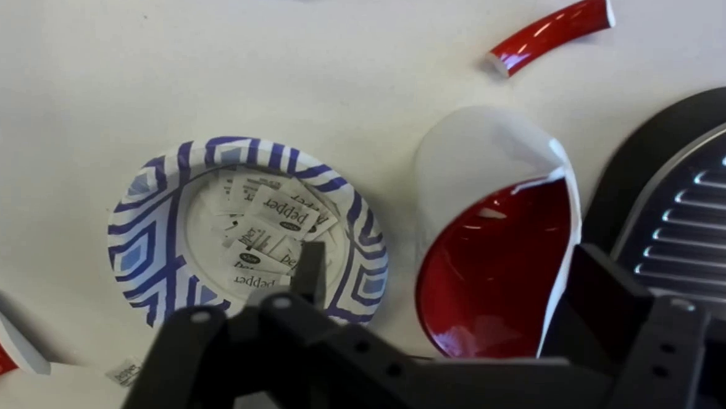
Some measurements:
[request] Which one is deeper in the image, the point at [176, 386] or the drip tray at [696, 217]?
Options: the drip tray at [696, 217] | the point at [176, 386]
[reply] the drip tray at [696, 217]
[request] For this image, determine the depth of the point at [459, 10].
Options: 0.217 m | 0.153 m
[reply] 0.217 m
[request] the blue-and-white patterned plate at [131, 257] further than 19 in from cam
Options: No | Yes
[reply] No
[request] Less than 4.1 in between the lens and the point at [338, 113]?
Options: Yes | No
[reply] No
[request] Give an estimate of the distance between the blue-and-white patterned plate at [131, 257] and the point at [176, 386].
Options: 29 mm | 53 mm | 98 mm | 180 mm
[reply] 180 mm
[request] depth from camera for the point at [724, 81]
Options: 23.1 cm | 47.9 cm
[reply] 23.1 cm
